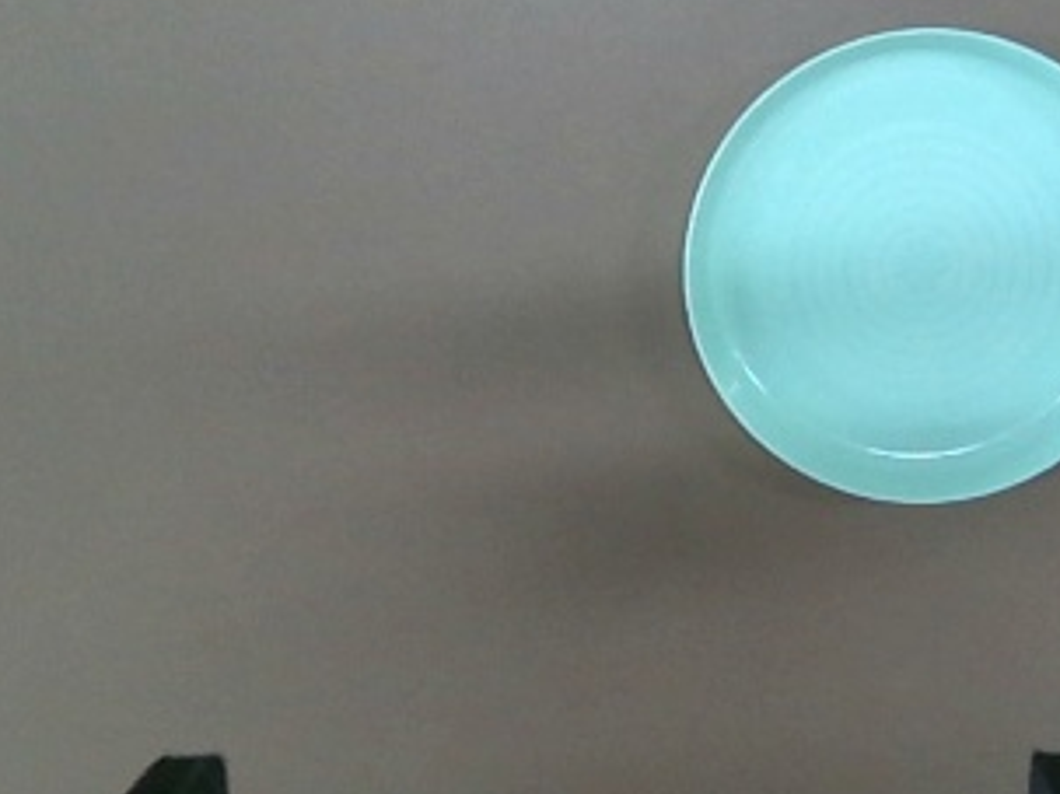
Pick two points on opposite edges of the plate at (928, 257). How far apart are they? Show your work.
True size: about 18.4 cm
Opposite edges: (925, 29), (925, 501)
Apparent size = 501 - 29 = 472 px
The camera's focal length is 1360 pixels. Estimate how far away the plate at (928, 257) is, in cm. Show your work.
Distance from the camera = focal length * true size / apparent size = 1360 * 18.4 / 472 = 53.0 cm
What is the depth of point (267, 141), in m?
0.527
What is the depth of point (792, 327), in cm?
53.5
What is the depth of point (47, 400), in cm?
54.9
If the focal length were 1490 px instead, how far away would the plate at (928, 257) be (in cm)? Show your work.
Distance from the camera = focal length * true size / apparent size = 1490 * 18.4 / 472 = 58.1 cm
